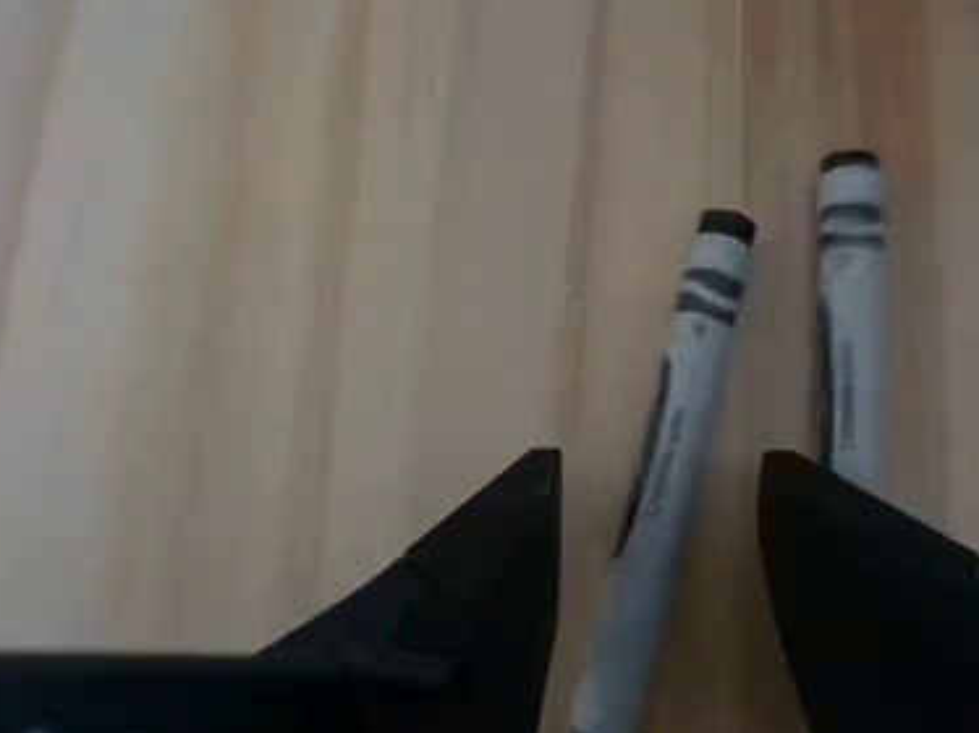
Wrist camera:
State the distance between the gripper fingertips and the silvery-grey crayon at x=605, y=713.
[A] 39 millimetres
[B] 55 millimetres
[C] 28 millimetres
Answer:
C
